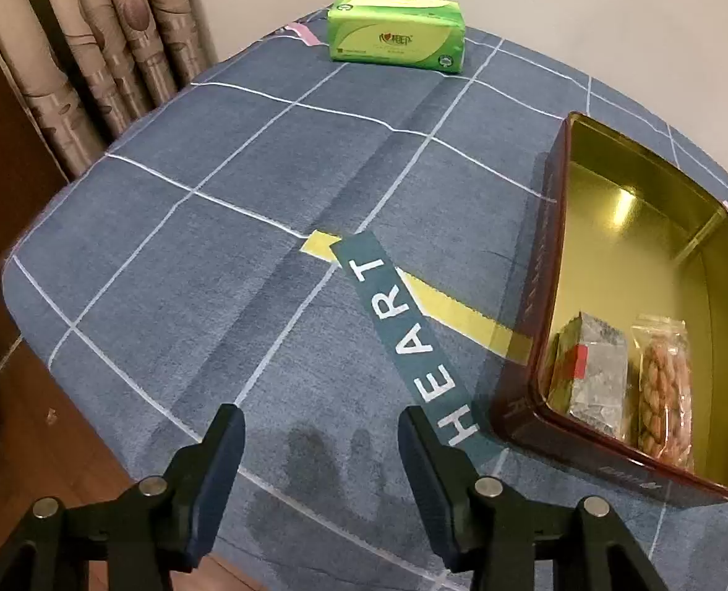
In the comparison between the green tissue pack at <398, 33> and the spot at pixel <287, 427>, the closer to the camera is the spot at pixel <287, 427>.
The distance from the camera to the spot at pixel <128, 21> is forty-seven centimetres.
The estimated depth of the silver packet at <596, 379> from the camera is sixteen centimetres.
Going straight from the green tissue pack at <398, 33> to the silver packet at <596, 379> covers thirty-three centimetres.
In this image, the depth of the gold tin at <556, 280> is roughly sixteen centimetres.
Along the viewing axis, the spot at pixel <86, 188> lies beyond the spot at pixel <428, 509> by seventeen centimetres.
